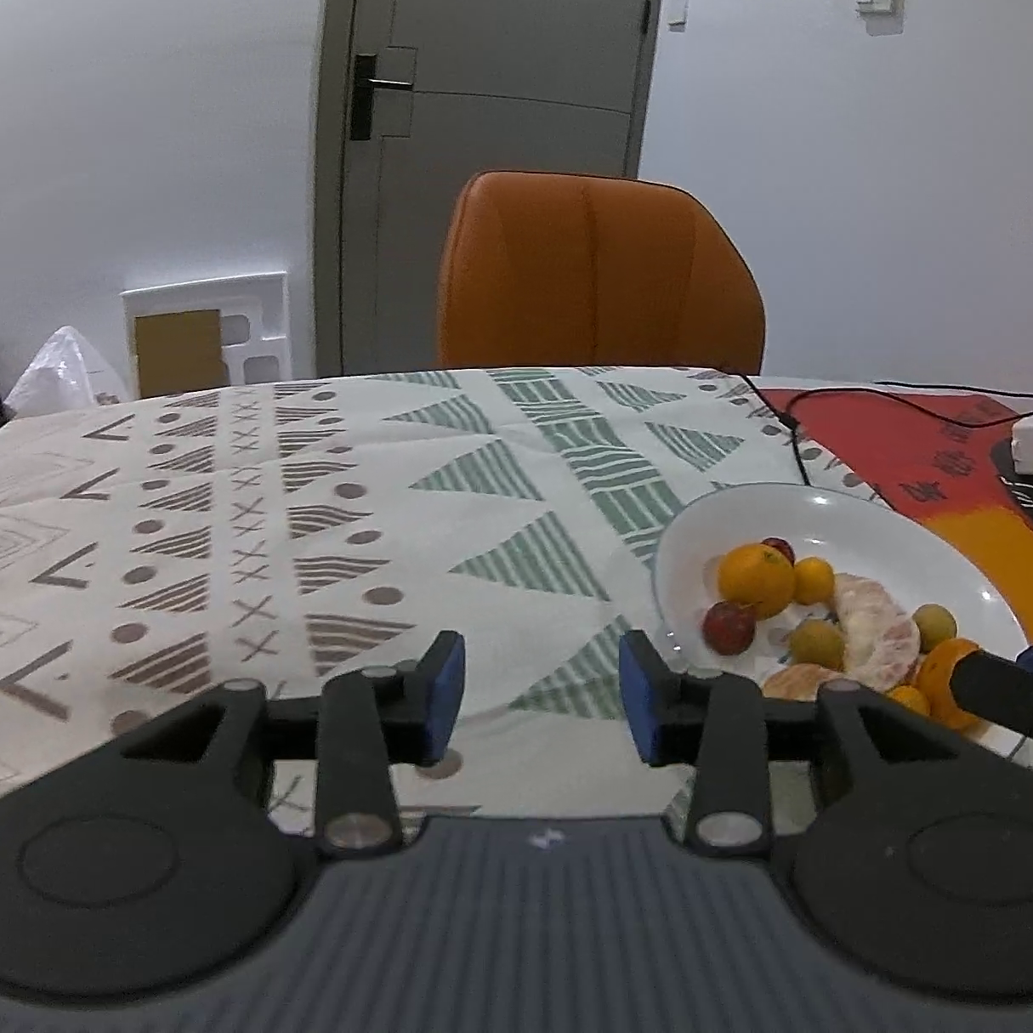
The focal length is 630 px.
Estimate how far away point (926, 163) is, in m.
0.779
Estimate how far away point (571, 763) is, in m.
0.228
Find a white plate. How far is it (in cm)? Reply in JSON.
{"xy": [875, 524], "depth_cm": 33.6}
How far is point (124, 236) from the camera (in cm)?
125.0
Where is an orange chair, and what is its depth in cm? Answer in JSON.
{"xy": [598, 273], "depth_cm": 80.8}
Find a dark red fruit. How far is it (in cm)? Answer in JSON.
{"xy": [728, 627], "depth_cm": 27.6}
